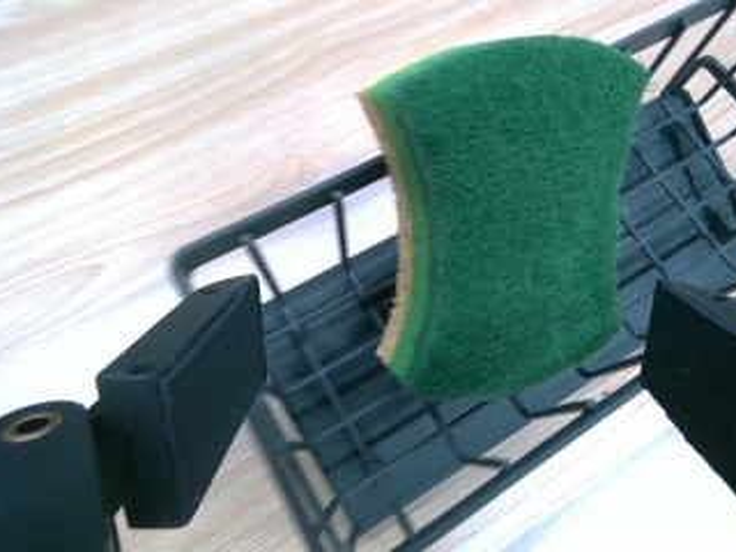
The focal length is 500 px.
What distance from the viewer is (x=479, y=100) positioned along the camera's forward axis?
0.117 meters

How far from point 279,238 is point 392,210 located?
56 mm

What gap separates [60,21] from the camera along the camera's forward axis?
0.283 meters

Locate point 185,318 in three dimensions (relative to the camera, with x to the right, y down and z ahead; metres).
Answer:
(-0.029, 0.007, 0.082)

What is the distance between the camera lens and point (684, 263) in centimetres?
21.9

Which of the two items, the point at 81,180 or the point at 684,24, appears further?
the point at 81,180

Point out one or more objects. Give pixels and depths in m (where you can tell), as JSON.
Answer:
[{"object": "sponge", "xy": [509, 212], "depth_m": 0.128}, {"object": "basket", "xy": [263, 235]}]

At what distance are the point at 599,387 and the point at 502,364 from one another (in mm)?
103

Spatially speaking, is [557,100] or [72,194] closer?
[557,100]

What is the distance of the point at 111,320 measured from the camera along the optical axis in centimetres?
22.9

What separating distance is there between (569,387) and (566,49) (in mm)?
142

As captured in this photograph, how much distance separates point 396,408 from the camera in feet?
0.632

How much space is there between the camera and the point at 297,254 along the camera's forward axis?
0.240 m

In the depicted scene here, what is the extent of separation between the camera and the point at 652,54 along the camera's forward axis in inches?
11.18

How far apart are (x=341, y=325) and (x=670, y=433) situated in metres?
0.156

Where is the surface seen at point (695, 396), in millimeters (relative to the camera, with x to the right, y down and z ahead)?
(55, 20, 80)

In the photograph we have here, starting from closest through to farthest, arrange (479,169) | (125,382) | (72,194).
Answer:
(125,382) → (479,169) → (72,194)

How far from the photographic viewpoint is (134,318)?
9.03 inches
